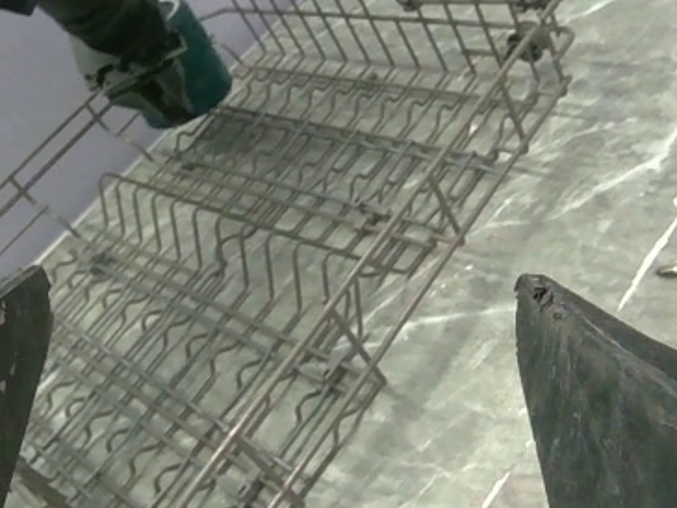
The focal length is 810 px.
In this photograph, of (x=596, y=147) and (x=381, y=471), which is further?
(x=596, y=147)

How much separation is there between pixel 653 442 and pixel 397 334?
1.403 ft

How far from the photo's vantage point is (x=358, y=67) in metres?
0.74

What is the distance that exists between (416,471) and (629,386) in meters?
0.37

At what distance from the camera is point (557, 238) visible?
0.51 metres

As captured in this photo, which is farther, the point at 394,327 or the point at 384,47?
the point at 384,47

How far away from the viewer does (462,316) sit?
0.51 metres

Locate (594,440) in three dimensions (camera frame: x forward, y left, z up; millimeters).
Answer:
(110, -34, -24)

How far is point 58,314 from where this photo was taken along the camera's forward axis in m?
0.69

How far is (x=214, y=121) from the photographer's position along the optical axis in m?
0.78

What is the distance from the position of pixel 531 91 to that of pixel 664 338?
0.24 metres

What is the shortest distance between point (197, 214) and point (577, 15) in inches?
14.09

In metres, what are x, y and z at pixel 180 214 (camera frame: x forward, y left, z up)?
(0.707, 0.140, 0.036)

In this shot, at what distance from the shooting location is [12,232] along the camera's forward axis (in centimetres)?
79.3

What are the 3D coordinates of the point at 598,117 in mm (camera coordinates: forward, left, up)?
(566, -182, 96)

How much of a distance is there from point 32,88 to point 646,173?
0.56 metres

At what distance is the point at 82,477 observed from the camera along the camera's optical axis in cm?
55.2

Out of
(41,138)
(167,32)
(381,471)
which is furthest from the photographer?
(41,138)

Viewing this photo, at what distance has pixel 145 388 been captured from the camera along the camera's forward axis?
1.910ft

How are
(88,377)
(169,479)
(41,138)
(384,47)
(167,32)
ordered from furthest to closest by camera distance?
(41,138)
(384,47)
(88,377)
(167,32)
(169,479)

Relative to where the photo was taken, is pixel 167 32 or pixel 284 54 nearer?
pixel 167 32

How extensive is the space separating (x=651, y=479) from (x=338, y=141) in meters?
0.60

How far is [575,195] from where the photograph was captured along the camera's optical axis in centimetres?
52.9
